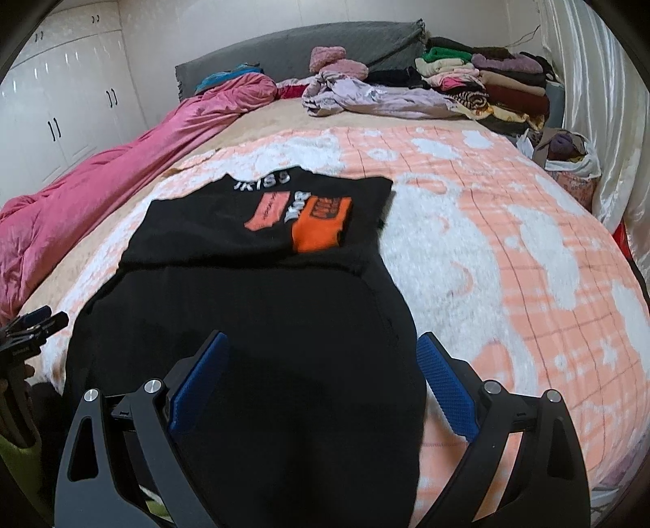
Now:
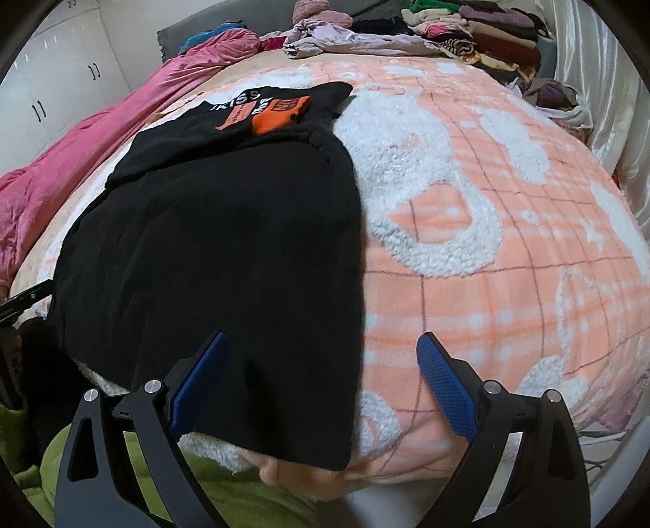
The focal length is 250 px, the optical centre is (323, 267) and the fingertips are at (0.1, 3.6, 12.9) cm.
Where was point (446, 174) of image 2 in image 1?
[497, 331]
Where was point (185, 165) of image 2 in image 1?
[214, 273]
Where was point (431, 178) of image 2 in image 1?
[484, 337]
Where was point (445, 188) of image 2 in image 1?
[496, 348]
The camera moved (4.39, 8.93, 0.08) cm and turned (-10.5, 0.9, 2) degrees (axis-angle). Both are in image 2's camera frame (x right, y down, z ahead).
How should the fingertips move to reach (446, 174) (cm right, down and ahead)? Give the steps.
Match in image 1: (497, 331)
Lens distortion: too large to triangulate
Estimated depth ~ 17.2 cm
Right of the camera ~ 9.8 cm
Down from the camera ~ -7.4 cm
From the fingertips = (right, down, depth) - fingertips = (9.8, -7.4, 17.2) - (0.1, 3.6, 12.9) = (9.7, -11.0, 4.3) cm
Between the fingers? no
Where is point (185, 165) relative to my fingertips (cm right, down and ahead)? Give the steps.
Match in image 1: (214, 273)
Lens distortion: too large to triangulate
Estimated depth ~ 24.9 cm
Right of the camera ~ -16.5 cm
Down from the camera ~ -12.3 cm
From the fingertips = (right, down, depth) - fingertips = (-16.5, -12.3, 24.9) - (0.1, 3.6, 12.9) = (-16.6, -15.9, 12.0) cm
Between the fingers? no
